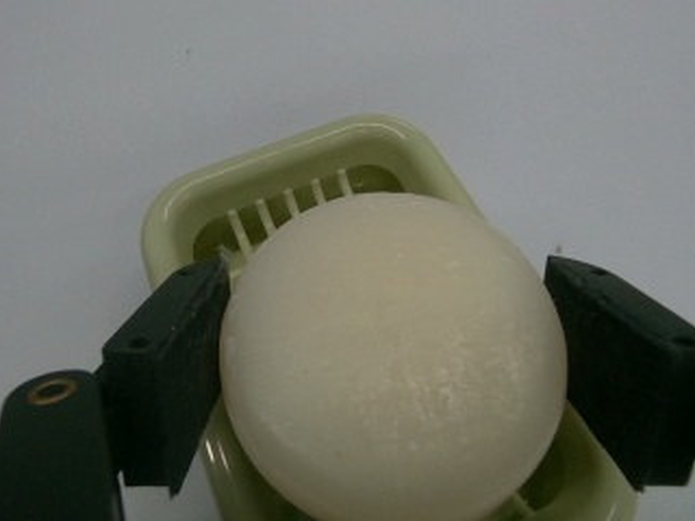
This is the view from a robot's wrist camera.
Input: I wonder if the pale green slatted soap dish @ (x=302, y=174) is further away from the camera than the point at (x=116, y=131).
(A) No
(B) Yes
Output: (A) No
Input: Looking at this photo, what's the depth of the point at (x=609, y=53)?
(A) 16.7 inches
(B) 36.5 inches
(C) 7.7 inches
Output: (C) 7.7 inches
Input: what depth is the point at (x=383, y=446) at
(A) 2.7 inches
(B) 1.9 inches
Output: (A) 2.7 inches
Input: Which object lies further away from the lens, the point at (x=376, y=159) or the point at (x=357, y=372)?
(A) the point at (x=376, y=159)
(B) the point at (x=357, y=372)
Output: (A) the point at (x=376, y=159)
Input: Depth estimate for the point at (x=528, y=142), please.
(A) 4.4 inches
(B) 2.8 inches
(C) 6.9 inches
(D) 1.8 inches
Output: (C) 6.9 inches
